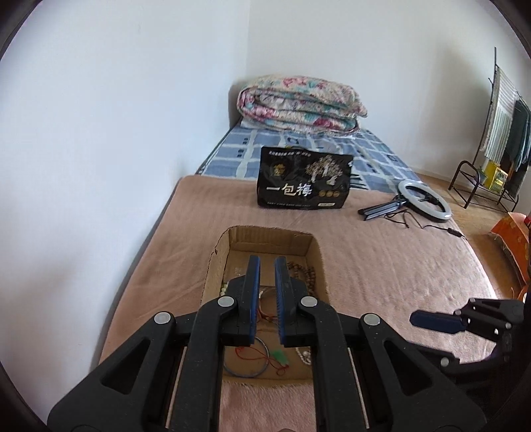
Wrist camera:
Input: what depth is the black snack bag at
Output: 48.1 cm
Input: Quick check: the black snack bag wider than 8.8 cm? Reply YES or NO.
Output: YES
